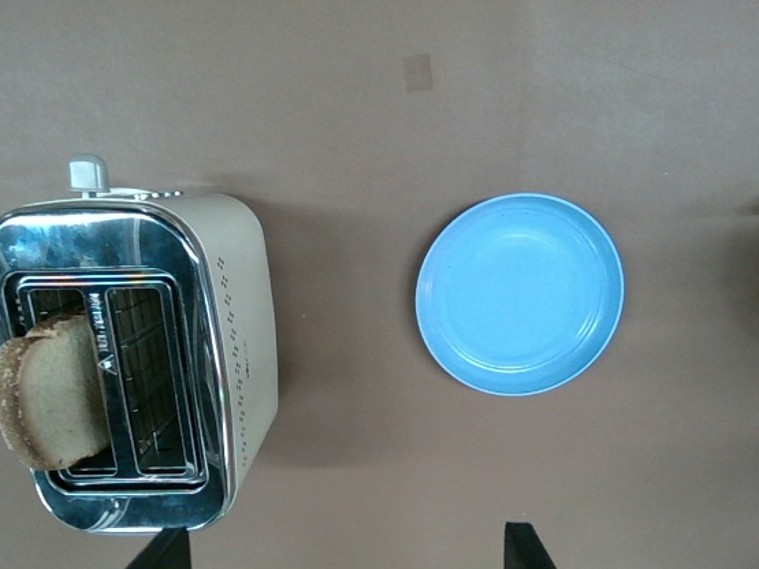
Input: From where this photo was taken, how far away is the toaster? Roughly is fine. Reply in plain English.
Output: 34 centimetres, roughly.
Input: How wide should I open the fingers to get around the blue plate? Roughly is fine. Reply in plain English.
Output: About 20 centimetres, judging by the image.
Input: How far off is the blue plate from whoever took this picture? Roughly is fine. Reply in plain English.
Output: 52 centimetres.
